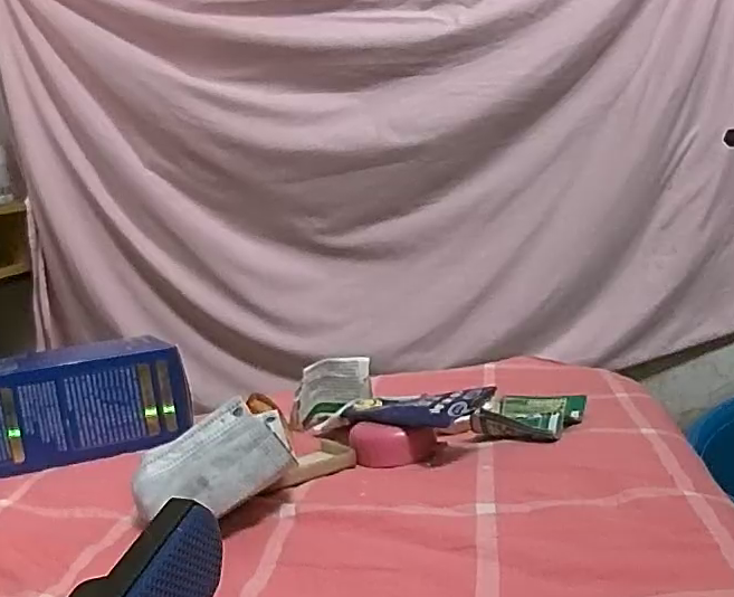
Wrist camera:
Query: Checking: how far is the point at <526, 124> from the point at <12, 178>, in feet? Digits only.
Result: 3.8
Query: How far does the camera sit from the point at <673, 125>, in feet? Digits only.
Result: 4.0
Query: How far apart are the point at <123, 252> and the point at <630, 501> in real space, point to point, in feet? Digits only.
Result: 4.2
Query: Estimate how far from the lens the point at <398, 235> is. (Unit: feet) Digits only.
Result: 4.4
